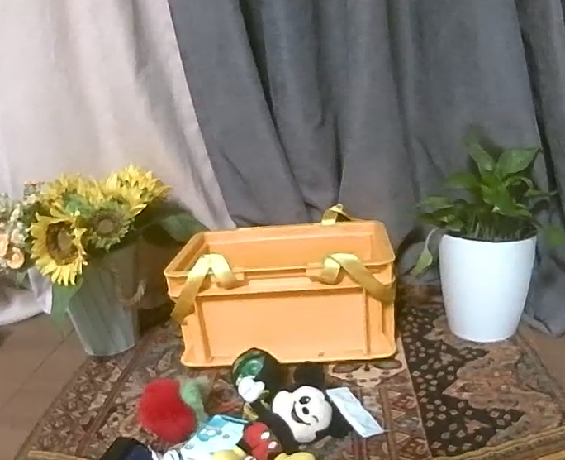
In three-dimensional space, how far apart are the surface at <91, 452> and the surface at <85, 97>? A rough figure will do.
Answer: 56 cm
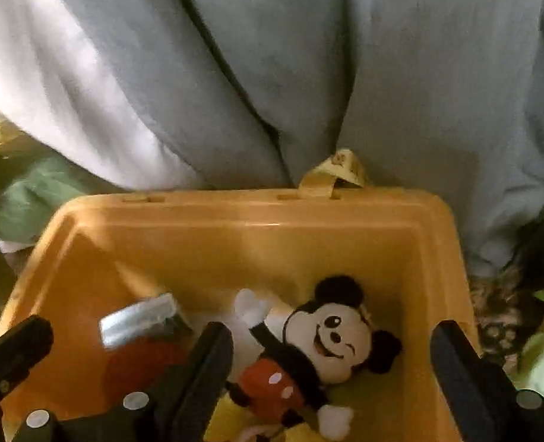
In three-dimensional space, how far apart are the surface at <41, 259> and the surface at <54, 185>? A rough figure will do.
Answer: 7 cm
